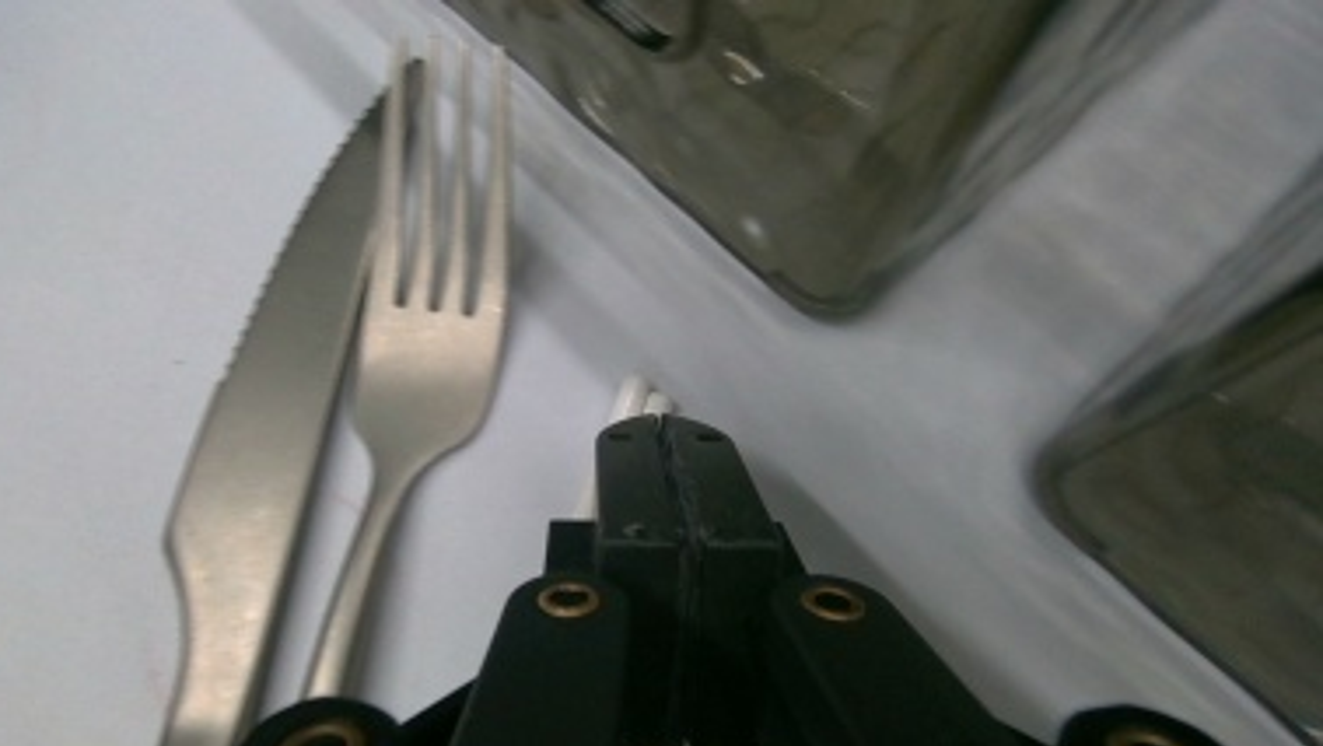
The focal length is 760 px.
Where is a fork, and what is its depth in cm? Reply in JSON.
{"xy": [435, 323], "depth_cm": 12.7}
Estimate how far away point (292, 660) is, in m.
0.111
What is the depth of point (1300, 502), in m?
0.073
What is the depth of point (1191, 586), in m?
0.094
